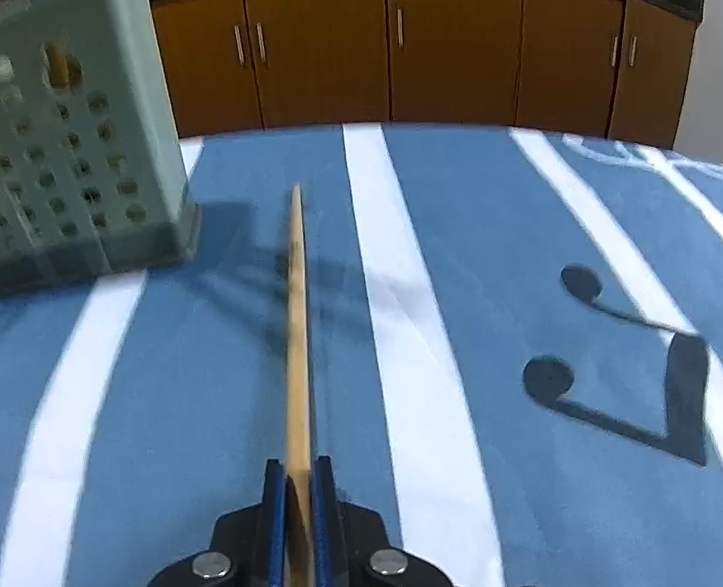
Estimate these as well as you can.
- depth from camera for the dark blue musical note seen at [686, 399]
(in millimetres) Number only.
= 156
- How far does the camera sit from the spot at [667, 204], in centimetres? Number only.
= 28.4
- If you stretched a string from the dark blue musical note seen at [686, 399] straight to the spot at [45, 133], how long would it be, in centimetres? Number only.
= 28.7
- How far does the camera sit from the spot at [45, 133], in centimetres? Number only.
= 15.6
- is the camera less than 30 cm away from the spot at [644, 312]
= yes
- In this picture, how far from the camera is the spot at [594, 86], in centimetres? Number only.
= 134.0
